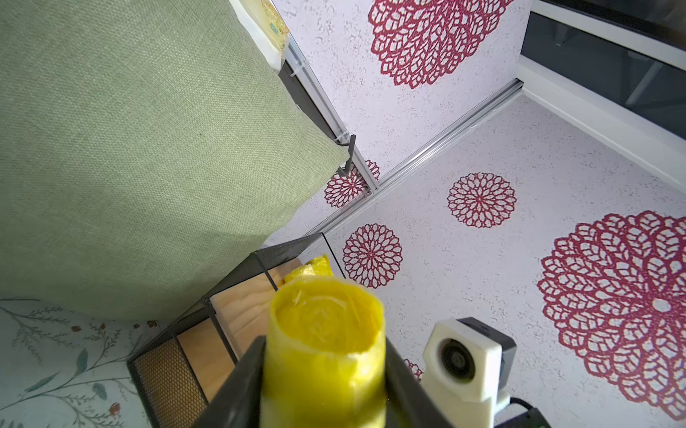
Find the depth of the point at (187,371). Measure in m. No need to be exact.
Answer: around 0.30 m
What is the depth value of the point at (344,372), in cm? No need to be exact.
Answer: around 6 cm
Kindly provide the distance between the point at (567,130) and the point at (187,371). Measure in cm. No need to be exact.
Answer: around 102 cm
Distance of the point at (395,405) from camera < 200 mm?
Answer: yes
